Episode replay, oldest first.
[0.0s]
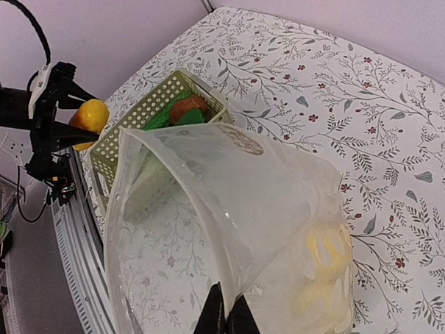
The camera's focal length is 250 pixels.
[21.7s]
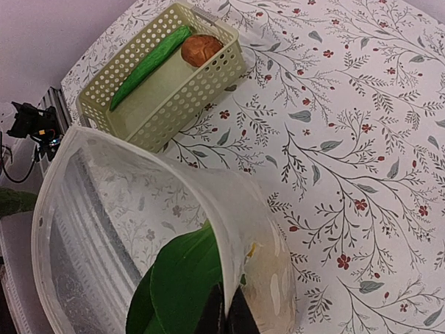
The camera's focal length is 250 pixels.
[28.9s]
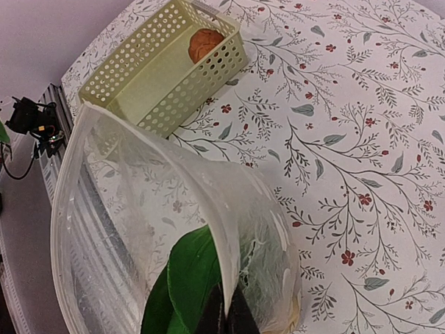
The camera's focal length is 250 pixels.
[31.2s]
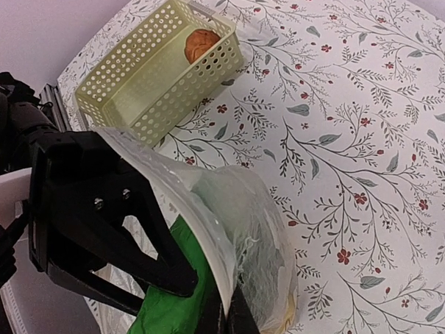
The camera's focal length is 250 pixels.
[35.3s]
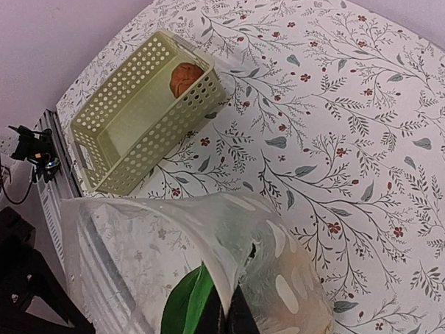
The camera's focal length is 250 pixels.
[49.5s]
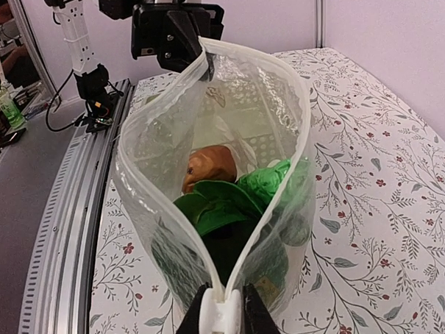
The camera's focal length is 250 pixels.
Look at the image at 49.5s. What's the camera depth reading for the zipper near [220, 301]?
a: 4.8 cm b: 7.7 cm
b: 7.7 cm
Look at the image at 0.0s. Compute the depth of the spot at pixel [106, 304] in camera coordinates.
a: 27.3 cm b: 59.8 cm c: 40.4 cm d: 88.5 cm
c: 40.4 cm
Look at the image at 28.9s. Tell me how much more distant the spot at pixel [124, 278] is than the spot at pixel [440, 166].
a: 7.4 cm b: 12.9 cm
b: 12.9 cm
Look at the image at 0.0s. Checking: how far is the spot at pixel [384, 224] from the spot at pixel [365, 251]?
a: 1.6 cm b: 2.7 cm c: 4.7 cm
c: 4.7 cm
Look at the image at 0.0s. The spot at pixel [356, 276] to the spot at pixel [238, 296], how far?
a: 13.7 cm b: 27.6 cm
b: 27.6 cm
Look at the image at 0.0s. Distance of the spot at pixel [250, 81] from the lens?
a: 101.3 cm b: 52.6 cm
b: 52.6 cm
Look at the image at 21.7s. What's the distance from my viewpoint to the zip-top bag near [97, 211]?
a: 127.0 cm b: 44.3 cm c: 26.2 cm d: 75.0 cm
b: 44.3 cm
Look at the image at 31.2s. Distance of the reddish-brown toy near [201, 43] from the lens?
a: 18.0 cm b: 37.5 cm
b: 37.5 cm
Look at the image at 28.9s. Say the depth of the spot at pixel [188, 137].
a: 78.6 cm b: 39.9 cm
b: 39.9 cm
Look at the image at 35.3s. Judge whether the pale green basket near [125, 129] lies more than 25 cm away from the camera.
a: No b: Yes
b: Yes
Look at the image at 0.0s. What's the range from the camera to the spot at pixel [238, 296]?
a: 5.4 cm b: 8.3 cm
b: 8.3 cm
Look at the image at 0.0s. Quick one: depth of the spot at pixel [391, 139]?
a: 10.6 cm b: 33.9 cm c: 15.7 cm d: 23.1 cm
b: 33.9 cm
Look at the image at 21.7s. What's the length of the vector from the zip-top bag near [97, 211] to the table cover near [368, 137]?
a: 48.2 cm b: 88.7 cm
a: 48.2 cm
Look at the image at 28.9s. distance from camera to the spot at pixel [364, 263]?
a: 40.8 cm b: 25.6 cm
b: 25.6 cm
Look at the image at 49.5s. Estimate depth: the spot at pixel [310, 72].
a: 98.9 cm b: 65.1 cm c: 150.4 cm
b: 65.1 cm
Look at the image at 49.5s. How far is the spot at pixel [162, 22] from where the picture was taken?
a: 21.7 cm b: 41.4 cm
a: 21.7 cm
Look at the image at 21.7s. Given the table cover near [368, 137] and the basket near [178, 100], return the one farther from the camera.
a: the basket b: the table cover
a: the basket
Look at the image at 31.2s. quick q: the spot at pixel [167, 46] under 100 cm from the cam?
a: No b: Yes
b: Yes
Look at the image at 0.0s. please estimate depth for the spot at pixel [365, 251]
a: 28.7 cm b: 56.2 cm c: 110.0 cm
a: 28.7 cm
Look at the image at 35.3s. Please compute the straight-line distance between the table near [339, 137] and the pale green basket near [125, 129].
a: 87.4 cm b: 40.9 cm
b: 40.9 cm
